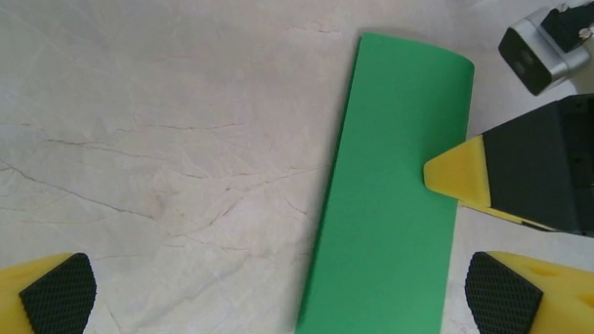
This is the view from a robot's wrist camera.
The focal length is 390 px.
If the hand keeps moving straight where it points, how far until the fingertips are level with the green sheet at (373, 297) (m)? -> Still 0.084 m.
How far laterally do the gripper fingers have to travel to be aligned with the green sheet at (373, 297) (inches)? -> About 2.2 in right, I think.
